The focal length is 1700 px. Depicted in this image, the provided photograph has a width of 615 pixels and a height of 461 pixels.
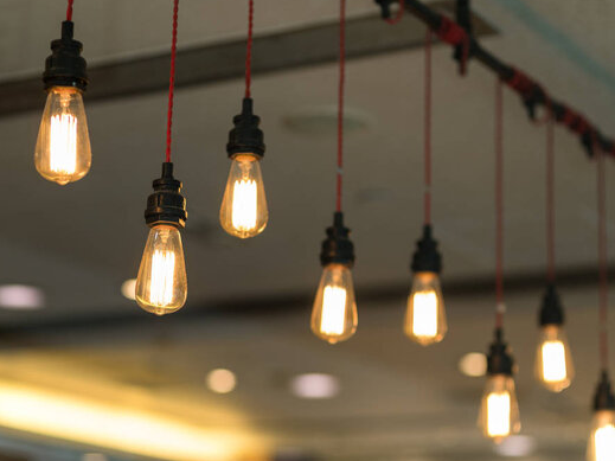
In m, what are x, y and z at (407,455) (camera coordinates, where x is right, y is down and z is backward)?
(0.69, 1.56, -11.76)

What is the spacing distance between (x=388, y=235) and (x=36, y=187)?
1.23 meters

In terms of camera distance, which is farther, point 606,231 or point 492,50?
point 606,231

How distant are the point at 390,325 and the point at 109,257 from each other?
1644 millimetres

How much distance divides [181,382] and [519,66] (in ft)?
20.3

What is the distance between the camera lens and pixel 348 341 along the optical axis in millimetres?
7929

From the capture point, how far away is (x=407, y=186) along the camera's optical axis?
15.9ft

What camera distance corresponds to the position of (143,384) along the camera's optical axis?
9.96 meters

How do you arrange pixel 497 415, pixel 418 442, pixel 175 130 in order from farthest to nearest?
1. pixel 418 442
2. pixel 175 130
3. pixel 497 415

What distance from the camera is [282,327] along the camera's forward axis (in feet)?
24.8

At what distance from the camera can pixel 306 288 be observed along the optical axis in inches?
263

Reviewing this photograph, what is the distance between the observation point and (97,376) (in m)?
9.61

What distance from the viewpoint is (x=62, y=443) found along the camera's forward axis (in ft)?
33.3

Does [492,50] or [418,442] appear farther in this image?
[418,442]

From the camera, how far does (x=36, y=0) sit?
3.36 meters

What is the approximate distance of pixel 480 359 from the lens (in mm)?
8308

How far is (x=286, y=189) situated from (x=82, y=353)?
4.04m

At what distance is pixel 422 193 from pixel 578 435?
21.0 feet

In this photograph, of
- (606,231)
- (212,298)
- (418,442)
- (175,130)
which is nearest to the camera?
(175,130)

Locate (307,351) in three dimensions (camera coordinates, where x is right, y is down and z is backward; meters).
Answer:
(0.00, 0.59, -8.26)

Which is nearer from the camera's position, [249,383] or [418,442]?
[249,383]

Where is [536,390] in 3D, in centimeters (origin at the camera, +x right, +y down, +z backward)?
(127, 89, -946)

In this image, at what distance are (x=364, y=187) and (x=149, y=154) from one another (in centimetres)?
70
